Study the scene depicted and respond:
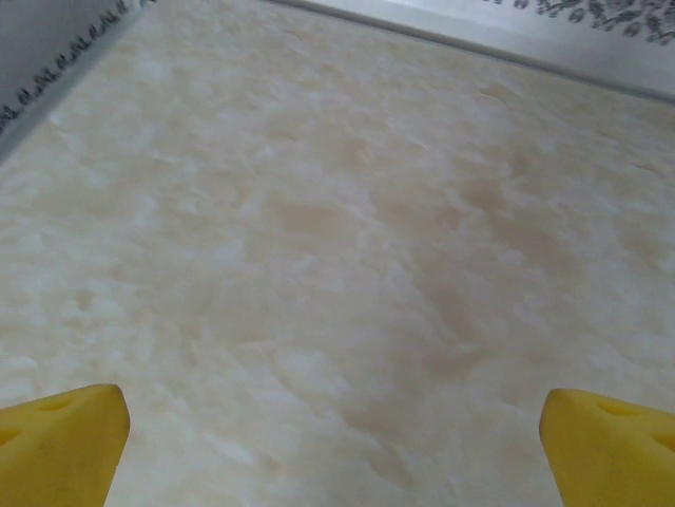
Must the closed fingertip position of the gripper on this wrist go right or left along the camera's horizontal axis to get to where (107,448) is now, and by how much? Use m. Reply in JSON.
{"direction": "left", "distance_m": 0.049}

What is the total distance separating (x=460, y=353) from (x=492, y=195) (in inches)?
5.62

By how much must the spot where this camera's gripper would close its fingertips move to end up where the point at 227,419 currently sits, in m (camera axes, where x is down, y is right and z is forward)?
(0.053, -0.056, 0.129)

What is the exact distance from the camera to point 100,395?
0.281 ft

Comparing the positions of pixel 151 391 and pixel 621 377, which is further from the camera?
pixel 621 377

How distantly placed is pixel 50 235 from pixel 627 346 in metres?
0.391

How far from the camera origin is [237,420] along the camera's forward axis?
0.732 feet

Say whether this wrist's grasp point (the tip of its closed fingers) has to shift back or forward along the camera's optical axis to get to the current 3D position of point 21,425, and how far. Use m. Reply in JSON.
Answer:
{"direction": "back", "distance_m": 0.021}

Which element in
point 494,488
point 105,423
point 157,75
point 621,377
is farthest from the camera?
point 157,75

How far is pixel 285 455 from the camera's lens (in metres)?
0.217

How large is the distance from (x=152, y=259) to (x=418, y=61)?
1.076ft

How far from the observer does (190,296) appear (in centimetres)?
25.8

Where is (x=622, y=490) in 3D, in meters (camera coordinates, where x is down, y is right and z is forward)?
(0.040, 0.050, 0.070)

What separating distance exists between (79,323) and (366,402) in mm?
173

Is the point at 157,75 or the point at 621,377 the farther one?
the point at 157,75

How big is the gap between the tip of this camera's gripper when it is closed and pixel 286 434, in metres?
0.145

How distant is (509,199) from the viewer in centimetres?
33.6

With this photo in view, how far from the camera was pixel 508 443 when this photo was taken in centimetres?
23.4

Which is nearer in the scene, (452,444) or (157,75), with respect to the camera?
(452,444)

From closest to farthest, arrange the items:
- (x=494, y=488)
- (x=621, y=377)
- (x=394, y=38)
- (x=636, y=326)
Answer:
(x=494, y=488) < (x=621, y=377) < (x=636, y=326) < (x=394, y=38)

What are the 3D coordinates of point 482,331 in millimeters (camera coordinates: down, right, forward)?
(48, 99, 270)

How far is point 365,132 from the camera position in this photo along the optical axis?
14.07 inches

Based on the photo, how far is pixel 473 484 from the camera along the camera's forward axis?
22.0 centimetres

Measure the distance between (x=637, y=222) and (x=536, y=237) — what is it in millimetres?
99

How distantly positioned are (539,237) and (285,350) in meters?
0.214

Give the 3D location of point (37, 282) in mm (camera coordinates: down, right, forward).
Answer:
(16, -179, 251)

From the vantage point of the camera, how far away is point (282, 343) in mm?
249
